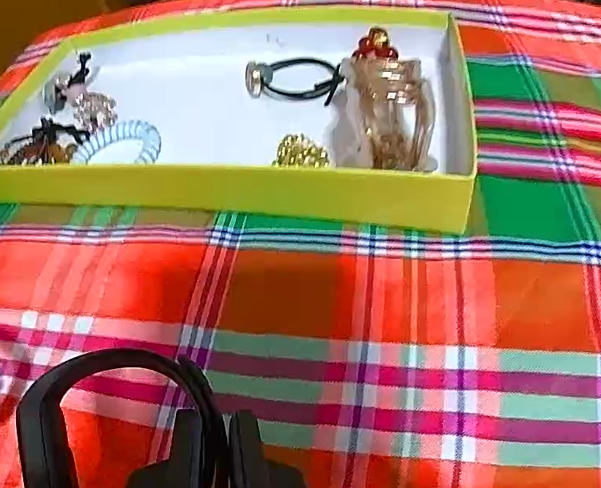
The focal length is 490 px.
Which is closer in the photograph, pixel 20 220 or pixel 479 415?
pixel 479 415

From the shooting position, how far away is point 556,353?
0.167m

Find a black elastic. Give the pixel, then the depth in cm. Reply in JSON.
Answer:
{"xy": [293, 81], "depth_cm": 28.9}

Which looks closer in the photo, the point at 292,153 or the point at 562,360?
the point at 562,360

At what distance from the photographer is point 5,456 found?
0.523 feet

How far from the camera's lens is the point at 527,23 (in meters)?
0.327

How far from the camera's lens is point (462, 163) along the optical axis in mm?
212

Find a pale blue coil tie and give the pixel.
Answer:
(125, 141)

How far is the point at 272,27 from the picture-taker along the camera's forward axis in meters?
0.304

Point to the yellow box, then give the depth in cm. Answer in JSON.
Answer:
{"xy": [213, 185], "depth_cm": 21.3}

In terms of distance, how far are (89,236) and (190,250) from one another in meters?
0.059

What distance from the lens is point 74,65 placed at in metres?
0.336

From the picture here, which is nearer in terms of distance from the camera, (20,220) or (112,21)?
(20,220)

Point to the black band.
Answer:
(85, 397)

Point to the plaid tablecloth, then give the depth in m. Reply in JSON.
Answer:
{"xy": [533, 405], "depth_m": 0.157}

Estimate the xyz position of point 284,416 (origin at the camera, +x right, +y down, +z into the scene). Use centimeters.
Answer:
(-0.4, 6.0, 16.4)

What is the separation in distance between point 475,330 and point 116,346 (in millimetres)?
144

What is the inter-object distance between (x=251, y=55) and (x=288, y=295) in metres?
0.194

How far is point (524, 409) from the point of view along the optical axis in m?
0.156

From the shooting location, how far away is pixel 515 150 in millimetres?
239

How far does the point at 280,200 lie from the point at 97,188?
0.095m

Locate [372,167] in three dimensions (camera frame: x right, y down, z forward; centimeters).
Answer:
(2.9, -3.0, 19.0)
